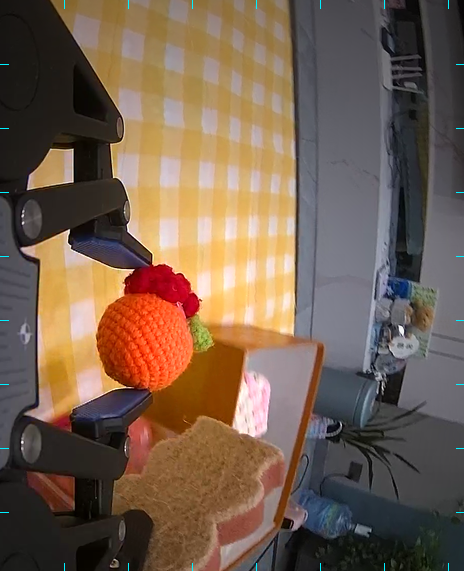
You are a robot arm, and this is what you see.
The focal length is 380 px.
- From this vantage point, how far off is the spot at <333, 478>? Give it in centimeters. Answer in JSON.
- {"result_cm": 240.3}
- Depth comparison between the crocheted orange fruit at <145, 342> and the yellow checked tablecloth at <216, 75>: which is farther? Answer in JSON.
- {"result": "yellow checked tablecloth"}
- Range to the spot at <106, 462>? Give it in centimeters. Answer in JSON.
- {"result_cm": 8.7}
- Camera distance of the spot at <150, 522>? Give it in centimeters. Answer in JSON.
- {"result_cm": 15.6}
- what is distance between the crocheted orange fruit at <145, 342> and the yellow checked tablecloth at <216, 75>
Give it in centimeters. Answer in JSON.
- {"result_cm": 38.7}
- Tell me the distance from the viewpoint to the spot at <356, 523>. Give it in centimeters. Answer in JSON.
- {"result_cm": 234.5}
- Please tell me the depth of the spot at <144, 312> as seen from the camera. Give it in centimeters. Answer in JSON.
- {"result_cm": 13.7}
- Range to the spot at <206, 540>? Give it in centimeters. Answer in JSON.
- {"result_cm": 15.1}
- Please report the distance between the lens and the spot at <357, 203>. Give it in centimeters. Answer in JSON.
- {"result_cm": 164.8}
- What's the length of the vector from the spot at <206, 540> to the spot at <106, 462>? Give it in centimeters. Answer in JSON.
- {"result_cm": 10.1}
